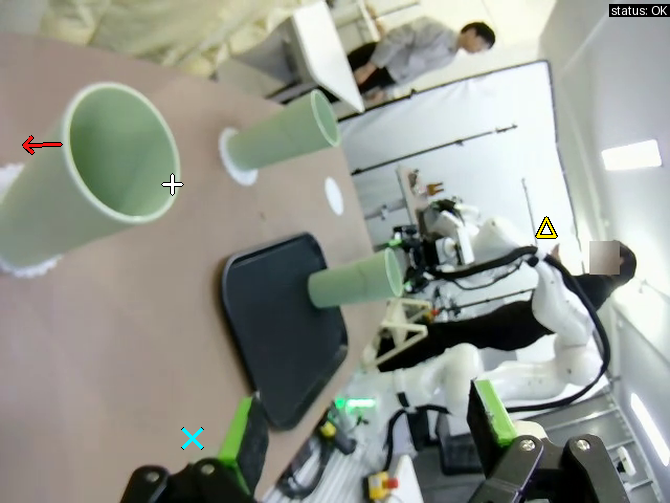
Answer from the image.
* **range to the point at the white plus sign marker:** 21.4 centimetres
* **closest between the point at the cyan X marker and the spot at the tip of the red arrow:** the spot at the tip of the red arrow
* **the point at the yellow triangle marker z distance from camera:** 272.5 centimetres
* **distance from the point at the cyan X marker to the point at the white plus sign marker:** 28.6 centimetres
